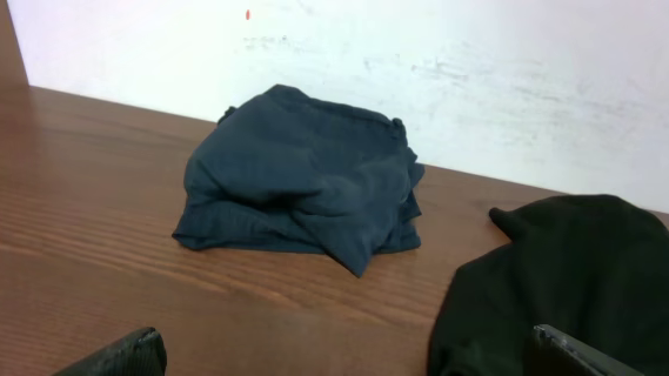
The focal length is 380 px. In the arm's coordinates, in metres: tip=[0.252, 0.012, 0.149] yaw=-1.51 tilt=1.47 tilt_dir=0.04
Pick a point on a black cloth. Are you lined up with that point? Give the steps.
Black cloth: pixel (305, 172)
Spot straight below the gripper: below the image
Error right in the image ≈ -0.022 m
Error up in the image ≈ 0.250 m
Image right, in the arm's axes = (cos(yaw), sin(yaw)) = (cos(-1.51), sin(-1.51)) = (0.061, -0.998)
Image up, in the arm's axes = (-sin(yaw), cos(yaw)) = (0.998, 0.061)
Move = error right × image right + error up × image up = -0.022 × (0.061, -0.998) + 0.250 × (0.998, 0.061) = (0.248, 0.037) m
New position = tip + move = (0.252, 0.012) + (0.248, 0.037) = (0.500, 0.049) m
Distance to move = √(0.248² + 0.037²) = 0.251 m
Lined up (within 0.02 m)? 0.251 ≥ 0.02, so no
